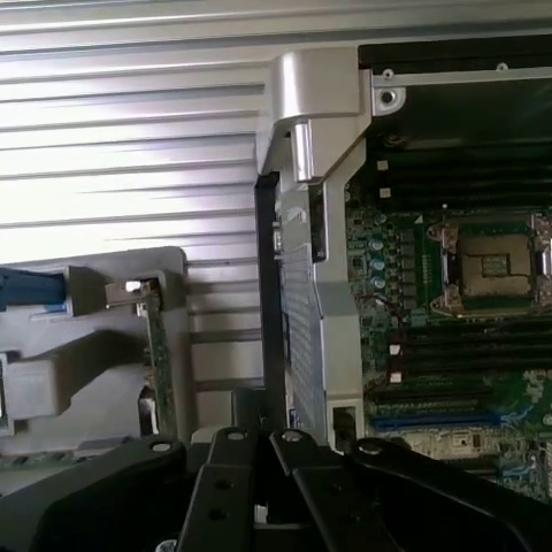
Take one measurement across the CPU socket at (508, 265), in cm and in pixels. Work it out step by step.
Real size ≈ 7.8 cm
Edges: (443, 269), (550, 263)
Size in the image = √((550 − 443)² + (269 − 263)²) = 107 px
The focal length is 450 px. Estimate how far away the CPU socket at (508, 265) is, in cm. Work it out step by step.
Distance = focal length × real size ÷ size in the image = 450 × 7.8 ÷ 107 = 32.8 cm
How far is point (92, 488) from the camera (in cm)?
8.9
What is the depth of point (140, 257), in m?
0.366
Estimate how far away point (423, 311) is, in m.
0.344
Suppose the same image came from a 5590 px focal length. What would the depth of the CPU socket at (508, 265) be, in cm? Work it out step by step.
Distance = focal length × real size ÷ size in the image = 5590 × 7.8 ÷ 107 = 407.5 cm
